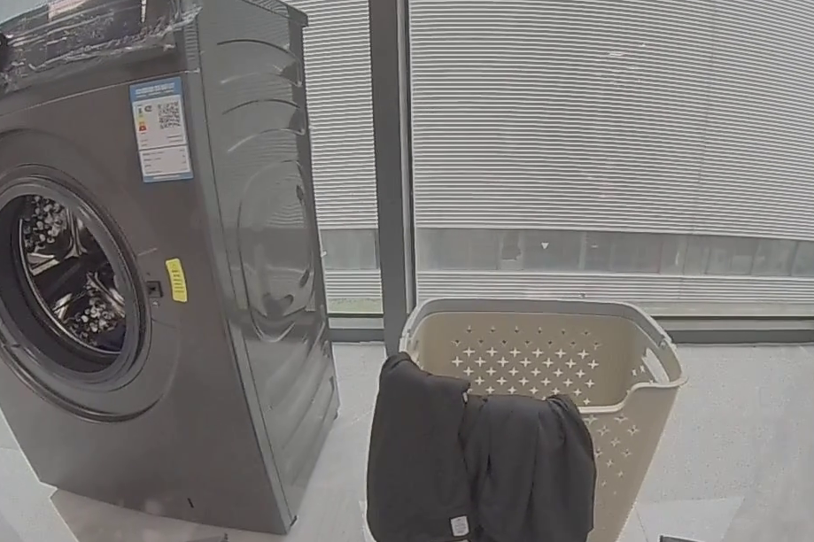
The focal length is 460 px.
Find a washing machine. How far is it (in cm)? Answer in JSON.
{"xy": [113, 149], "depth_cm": 44.3}
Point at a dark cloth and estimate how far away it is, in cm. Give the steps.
Pixel: (497, 475)
Endpoints: (370, 447), (594, 498)
Apparent size = sqrt((594 - 370)**2 + (498 - 447)**2) = 230 px
Actual size ~ 29.5 cm
Distance from the camera = focal length * actual size / apparent size = 460 * 29.5 / 230 = 59.0 cm
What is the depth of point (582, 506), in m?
0.532
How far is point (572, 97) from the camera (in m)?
1.102
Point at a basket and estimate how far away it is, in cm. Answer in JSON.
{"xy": [609, 356], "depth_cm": 75.7}
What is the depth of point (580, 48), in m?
1.044
